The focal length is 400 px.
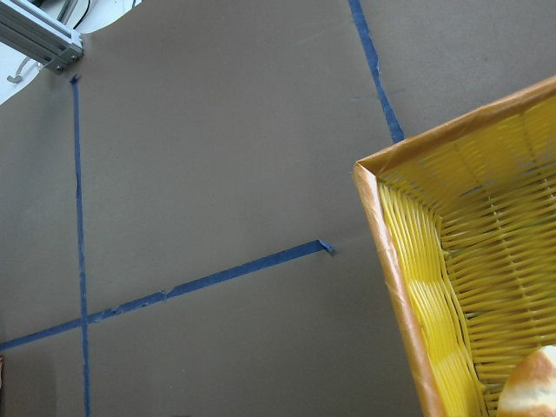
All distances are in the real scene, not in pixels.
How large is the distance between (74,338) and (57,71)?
1.315 feet

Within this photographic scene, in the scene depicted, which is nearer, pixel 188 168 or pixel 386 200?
pixel 386 200

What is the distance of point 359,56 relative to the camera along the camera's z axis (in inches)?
14.58

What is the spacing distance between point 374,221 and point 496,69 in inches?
6.61

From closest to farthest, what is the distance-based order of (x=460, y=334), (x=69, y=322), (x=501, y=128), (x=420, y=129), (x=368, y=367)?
(x=501, y=128), (x=460, y=334), (x=368, y=367), (x=420, y=129), (x=69, y=322)

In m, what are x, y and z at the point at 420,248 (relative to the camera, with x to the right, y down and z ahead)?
(0.095, 0.028, 0.268)

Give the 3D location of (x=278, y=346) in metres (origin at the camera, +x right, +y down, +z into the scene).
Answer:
(-0.001, 0.120, 0.347)

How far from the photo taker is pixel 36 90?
2.093 feet

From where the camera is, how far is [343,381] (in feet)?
1.031

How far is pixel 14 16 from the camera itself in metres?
0.508

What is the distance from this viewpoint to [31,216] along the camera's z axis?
56.8cm

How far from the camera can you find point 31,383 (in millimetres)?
491

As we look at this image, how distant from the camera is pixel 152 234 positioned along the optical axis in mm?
447

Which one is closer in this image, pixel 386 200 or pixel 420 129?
pixel 386 200

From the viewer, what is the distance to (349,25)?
383 millimetres

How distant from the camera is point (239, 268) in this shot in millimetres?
383

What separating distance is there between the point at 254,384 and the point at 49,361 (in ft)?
0.951

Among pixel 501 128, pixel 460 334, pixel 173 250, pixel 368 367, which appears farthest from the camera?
pixel 173 250

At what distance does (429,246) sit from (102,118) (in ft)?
1.485

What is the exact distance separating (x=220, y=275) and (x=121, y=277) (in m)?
0.138

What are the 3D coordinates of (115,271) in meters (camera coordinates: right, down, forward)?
(-0.189, 0.074, 0.463)

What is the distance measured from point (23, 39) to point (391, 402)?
61.8 centimetres

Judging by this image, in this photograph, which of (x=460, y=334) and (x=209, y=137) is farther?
(x=209, y=137)
